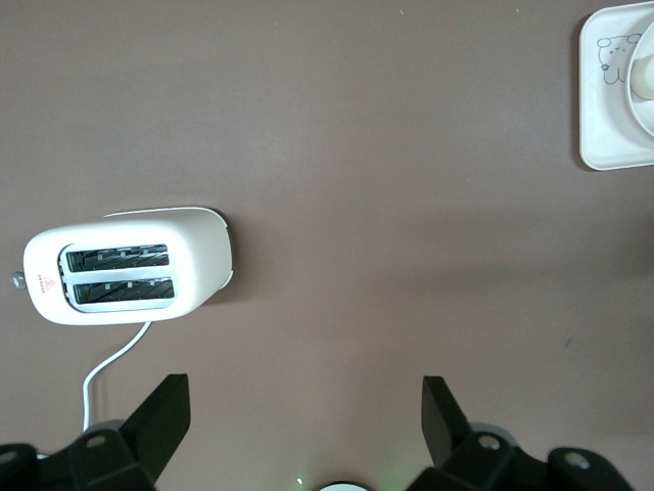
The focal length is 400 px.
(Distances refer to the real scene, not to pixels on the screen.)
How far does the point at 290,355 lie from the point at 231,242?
211 millimetres

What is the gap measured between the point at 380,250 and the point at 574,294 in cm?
31.9

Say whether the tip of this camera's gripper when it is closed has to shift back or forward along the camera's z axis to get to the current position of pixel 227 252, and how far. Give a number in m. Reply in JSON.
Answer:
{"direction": "forward", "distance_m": 0.433}

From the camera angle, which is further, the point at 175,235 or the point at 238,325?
the point at 238,325

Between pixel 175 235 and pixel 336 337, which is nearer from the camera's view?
pixel 175 235

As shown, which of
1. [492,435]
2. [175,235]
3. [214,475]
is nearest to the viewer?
[492,435]

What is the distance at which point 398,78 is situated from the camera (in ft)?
1.902

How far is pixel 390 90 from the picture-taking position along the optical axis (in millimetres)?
583

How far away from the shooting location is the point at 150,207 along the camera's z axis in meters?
0.627

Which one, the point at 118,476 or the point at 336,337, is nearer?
the point at 118,476

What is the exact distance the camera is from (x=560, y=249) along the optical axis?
0.615m

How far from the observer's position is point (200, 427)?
69.3cm

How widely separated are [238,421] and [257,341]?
156 millimetres

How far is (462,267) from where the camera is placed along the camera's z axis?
2.054 feet

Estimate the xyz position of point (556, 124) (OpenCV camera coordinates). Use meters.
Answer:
(0.336, -0.186, 0.583)

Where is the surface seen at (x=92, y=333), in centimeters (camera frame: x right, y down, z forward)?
(-40.5, 14.3, 66.9)

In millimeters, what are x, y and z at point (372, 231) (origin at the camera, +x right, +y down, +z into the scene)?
(66, -28, 621)

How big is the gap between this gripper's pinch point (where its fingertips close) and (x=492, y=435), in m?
0.076

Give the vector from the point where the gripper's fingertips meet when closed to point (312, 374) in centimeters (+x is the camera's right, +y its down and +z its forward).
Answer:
(-2.0, 14.8, 50.4)

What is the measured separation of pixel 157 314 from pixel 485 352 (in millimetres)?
505

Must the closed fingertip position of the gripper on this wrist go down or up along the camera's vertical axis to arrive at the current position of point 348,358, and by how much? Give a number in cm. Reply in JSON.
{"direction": "down", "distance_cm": 11.9}

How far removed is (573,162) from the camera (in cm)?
59.2

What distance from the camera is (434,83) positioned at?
0.579 m

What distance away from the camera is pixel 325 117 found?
593 mm

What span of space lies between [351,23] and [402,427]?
0.649m

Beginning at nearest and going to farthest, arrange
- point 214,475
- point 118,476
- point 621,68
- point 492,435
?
point 118,476
point 492,435
point 621,68
point 214,475

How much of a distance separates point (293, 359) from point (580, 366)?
18.72 inches
